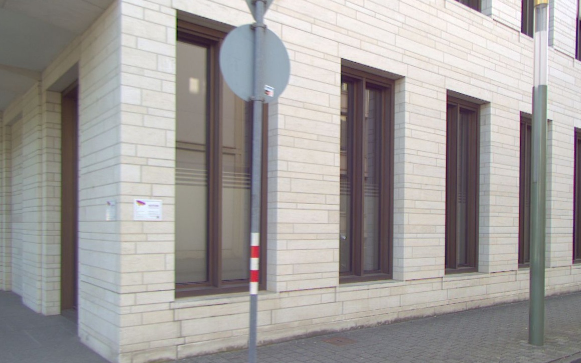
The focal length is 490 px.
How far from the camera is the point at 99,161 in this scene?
5.43 m

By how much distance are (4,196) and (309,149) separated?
25.0 feet

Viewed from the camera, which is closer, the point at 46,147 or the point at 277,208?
the point at 277,208

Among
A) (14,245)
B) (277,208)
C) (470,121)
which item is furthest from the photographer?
(14,245)

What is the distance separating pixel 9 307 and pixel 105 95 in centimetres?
505

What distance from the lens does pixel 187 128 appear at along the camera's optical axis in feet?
37.6

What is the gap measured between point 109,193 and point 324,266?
9.53ft

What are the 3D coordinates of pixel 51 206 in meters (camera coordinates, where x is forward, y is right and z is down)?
(7.85, -3.77, 0.39)

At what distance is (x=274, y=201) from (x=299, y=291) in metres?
1.16

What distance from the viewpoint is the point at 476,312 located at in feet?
26.4

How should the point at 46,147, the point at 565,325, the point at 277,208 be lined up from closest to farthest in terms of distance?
the point at 277,208
the point at 565,325
the point at 46,147

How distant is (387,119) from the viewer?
25.5ft

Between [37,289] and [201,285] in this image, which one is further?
[37,289]

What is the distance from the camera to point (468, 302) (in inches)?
338

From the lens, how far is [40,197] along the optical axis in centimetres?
776

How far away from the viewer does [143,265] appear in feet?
16.6

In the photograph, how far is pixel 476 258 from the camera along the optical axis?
9.08 meters

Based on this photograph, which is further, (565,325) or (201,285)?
(565,325)

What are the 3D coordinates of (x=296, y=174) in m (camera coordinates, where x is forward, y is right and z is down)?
(6.37, 0.08, -0.08)

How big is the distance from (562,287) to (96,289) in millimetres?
9892

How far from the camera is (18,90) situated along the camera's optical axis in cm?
889

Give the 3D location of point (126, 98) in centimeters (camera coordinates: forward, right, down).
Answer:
(507, -164, -79)

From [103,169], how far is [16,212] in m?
5.93
